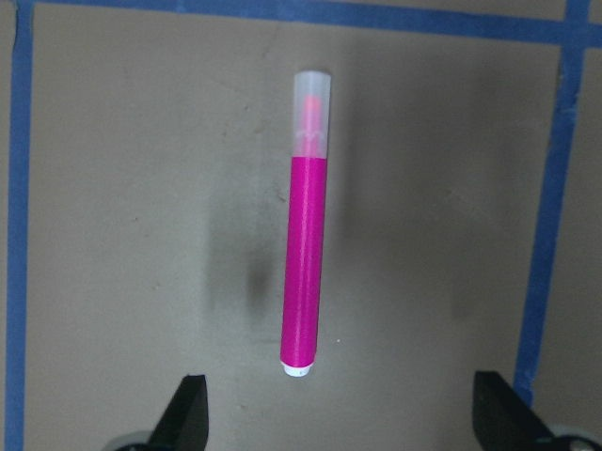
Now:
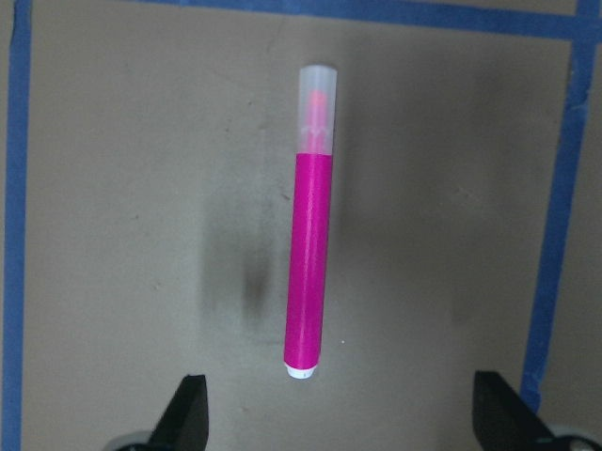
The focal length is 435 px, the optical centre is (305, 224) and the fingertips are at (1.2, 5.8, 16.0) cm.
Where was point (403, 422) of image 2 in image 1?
[400, 420]
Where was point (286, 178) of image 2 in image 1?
[282, 180]
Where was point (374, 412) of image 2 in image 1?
[370, 409]
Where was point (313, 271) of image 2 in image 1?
[309, 271]
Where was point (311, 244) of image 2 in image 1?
[307, 245]
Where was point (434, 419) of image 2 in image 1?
[430, 416]
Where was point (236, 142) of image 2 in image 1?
[233, 146]
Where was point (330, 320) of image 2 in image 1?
[326, 319]
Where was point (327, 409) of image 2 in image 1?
[324, 406]
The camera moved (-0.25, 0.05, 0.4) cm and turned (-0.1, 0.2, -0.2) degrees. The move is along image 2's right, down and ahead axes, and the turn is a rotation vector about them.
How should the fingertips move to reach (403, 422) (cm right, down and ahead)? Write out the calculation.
In image 1: (400, 420)
Lens distortion: small
Without the rotation = (400, 420) rotated by (0.1, -0.2, 0.2) degrees = (398, 419)
Parallax in x = 398 - 403 = -5 px, too small to triangulate
Depth by eye ≈ 19.4 cm
Right of the camera = (x - centre x) * depth / focal length = (403 - 305) * 19.4 / 435 = 4.4 cm
Down from the camera = (y - centre y) * depth / focal length = (422 - 224) * 19.4 / 435 = 8.8 cm
From the fingertips = (right, down, depth) - fingertips = (4.4, 8.8, 19.4) - (1.2, 5.8, 16.0) = (3.2, 3.0, 3.4) cm
Would closing now pinch that exact spot? no
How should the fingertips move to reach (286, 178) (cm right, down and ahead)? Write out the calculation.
In image 1: (282, 180)
Lens distortion: small
Without the rotation = (282, 180) rotated by (0.1, -0.2, 0.2) degrees = (281, 179)
Parallax in x = 281 - 286 = -5 px, too small to triangulate
Depth by eye ≈ 18.5 cm
Right of the camera = (x - centre x) * depth / focal length = (286 - 305) * 18.5 / 435 = -0.8 cm
Down from the camera = (y - centre y) * depth / focal length = (178 - 224) * 18.5 / 435 = -2.0 cm
From the fingertips = (right, down, depth) - fingertips = (-0.8, -2.0, 18.5) - (1.2, 5.8, 16.0) = (-2.0, -7.8, 2.5) cm
Would closing now pinch that exact spot? no
